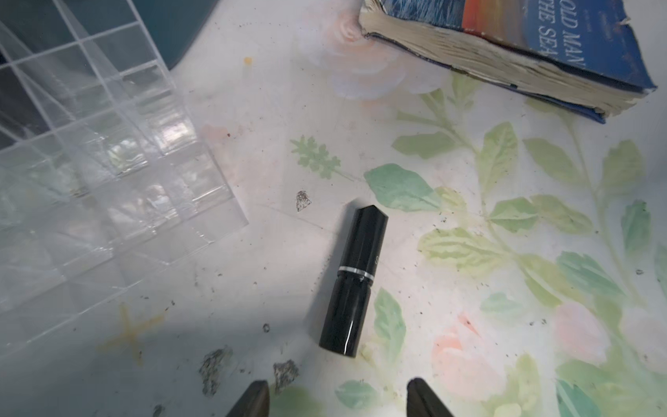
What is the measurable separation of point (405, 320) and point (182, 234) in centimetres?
13.7

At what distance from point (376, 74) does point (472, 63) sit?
70 millimetres

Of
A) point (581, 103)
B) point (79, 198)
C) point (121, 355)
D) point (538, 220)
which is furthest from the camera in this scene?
point (581, 103)

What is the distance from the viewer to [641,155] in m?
0.208

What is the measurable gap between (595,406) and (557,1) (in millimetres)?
261

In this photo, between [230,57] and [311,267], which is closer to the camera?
[311,267]

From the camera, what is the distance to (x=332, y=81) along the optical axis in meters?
0.199

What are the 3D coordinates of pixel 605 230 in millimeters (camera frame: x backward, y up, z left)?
(-183, -15, -192)

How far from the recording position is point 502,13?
0.641ft

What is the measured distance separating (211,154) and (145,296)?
3.35 inches

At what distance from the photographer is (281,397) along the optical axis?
13.0 cm

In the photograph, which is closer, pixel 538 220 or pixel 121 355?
pixel 121 355

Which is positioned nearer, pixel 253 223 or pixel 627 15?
pixel 253 223

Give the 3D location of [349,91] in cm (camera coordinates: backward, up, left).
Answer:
(-19.8, 7.8, -1.1)

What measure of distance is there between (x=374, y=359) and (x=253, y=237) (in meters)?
0.096

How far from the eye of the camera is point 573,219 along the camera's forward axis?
7.21 inches

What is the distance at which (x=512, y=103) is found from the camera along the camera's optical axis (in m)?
0.209

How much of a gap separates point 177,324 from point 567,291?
0.779 feet

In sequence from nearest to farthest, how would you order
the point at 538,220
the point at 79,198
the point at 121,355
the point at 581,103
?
the point at 121,355, the point at 79,198, the point at 538,220, the point at 581,103

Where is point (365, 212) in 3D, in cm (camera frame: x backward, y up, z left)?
(-15.2, -0.3, -1.8)

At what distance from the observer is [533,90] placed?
8.10 inches

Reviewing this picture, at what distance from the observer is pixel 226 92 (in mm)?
186

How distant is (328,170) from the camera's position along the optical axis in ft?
0.576
